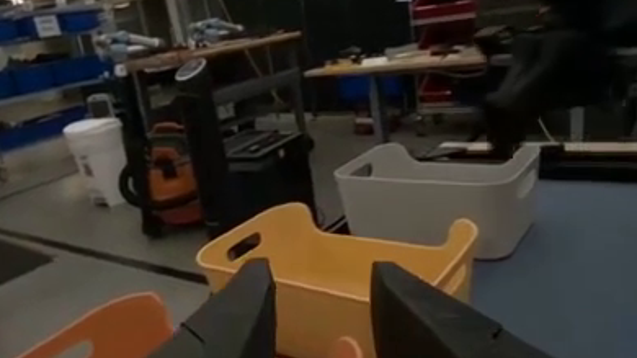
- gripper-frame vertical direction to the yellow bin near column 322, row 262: down
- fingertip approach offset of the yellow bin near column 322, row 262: 36.5 cm
